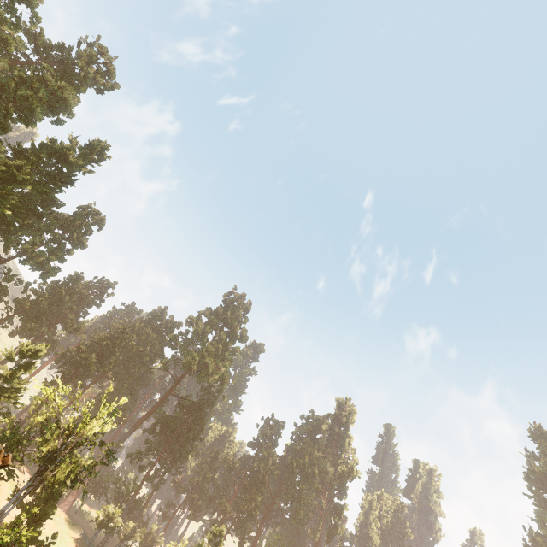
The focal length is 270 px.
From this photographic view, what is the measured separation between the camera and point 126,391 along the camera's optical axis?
61.0 meters

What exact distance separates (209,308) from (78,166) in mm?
42437

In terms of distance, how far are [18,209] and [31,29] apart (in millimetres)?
24456

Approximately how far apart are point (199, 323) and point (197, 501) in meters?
38.2

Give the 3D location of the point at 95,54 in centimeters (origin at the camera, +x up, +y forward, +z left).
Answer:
(3387, 4225, 2753)

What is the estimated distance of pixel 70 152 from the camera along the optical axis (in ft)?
122

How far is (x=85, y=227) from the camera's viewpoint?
158ft

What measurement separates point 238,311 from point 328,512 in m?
54.9

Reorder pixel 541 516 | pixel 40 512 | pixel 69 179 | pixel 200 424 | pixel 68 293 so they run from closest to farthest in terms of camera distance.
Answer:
pixel 40 512, pixel 69 179, pixel 68 293, pixel 200 424, pixel 541 516

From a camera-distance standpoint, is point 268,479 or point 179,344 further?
point 268,479

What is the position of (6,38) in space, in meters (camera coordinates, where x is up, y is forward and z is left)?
(26.14, 30.47, 29.75)

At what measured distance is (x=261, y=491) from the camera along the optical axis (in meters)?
62.0

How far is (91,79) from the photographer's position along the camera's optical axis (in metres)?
43.6

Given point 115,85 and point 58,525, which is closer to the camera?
point 58,525

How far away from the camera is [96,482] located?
54.4m

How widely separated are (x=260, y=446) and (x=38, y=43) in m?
87.7

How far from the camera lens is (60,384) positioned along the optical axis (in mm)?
25125

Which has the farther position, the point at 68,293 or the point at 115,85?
the point at 68,293

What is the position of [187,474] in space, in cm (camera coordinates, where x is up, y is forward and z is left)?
(-5644, 7669, 2408)

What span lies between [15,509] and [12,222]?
126 feet

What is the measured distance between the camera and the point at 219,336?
216ft

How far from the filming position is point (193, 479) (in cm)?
6066

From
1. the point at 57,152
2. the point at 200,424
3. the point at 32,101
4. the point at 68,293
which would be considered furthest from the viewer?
the point at 200,424
